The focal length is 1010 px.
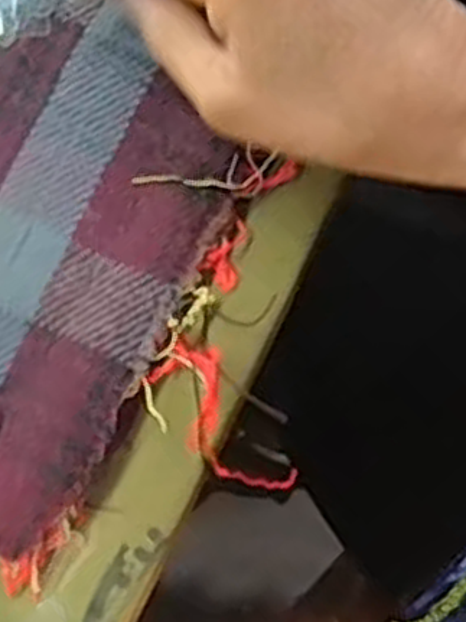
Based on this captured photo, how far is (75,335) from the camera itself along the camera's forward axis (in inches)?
12.16

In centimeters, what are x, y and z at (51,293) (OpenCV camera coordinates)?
(-5.7, -0.5, 31.3)

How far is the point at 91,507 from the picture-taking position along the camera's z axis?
31.3 centimetres

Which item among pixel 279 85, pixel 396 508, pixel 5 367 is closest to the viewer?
pixel 279 85

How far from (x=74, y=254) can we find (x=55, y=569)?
9.5 cm

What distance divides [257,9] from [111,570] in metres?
0.170

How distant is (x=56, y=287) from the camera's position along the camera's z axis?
31.3cm

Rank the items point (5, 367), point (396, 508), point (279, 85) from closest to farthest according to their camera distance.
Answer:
point (279, 85) < point (5, 367) < point (396, 508)

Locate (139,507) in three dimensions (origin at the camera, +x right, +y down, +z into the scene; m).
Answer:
(-0.029, 0.059, 0.313)

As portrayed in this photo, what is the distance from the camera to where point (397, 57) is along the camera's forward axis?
0.276 meters

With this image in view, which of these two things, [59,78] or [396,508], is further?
[396,508]

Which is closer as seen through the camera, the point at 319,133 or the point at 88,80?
the point at 319,133

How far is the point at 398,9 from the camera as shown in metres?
0.278

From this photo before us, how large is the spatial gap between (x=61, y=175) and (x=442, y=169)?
0.119 meters

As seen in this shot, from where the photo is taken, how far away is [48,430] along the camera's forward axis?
0.300m

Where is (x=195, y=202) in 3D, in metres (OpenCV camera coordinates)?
(-0.012, -0.035, 0.320)

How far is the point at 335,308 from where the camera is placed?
1.803 ft

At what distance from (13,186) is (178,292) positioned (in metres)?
0.064

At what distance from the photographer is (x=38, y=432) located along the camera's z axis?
0.983 feet

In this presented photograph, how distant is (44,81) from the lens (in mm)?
330

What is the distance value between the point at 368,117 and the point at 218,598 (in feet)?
2.666

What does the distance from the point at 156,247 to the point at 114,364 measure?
0.040 m
